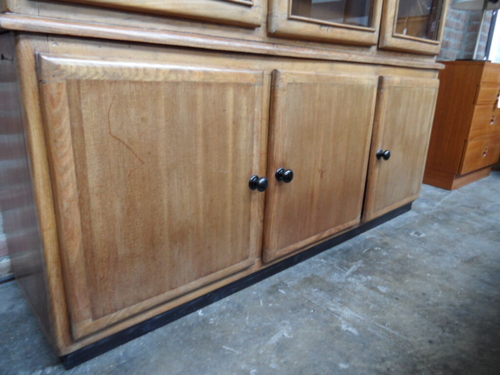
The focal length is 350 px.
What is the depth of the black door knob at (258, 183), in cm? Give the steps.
Edge pixels: (248, 183), (268, 183)
Actual size ≈ 5.6 cm
Apparent size = 268 - 248 = 20 px
Distance = focal length * actual size / apparent size = 350 * 5.6 / 20 = 98.0 cm
